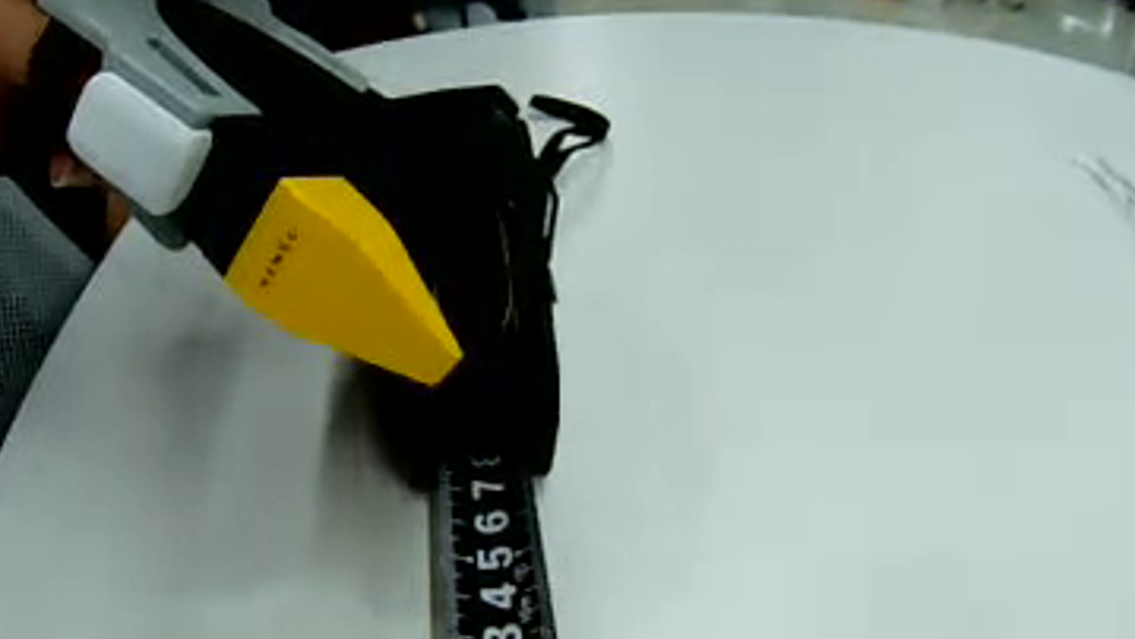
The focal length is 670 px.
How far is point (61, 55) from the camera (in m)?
0.125
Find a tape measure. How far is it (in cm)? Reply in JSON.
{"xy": [491, 589], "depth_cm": 14.1}
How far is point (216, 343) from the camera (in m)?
0.238
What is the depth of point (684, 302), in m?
0.226
